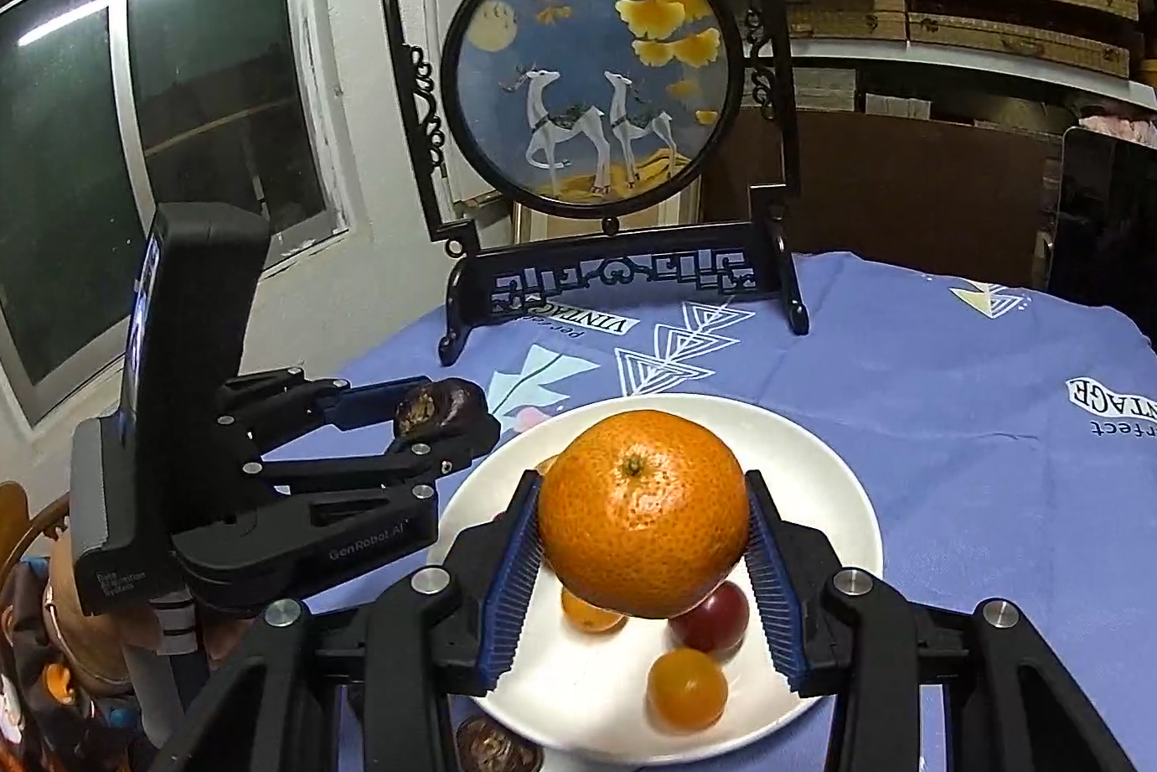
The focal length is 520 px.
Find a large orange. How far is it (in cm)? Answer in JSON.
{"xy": [643, 506], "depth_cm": 9.1}
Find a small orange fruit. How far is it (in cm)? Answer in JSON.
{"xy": [582, 616], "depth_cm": 23.4}
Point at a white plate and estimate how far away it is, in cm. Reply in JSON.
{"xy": [573, 691], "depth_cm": 21.7}
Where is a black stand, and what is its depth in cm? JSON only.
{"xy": [736, 256], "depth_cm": 55.0}
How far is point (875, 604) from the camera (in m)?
0.065
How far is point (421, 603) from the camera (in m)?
0.065
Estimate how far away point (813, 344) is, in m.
0.483
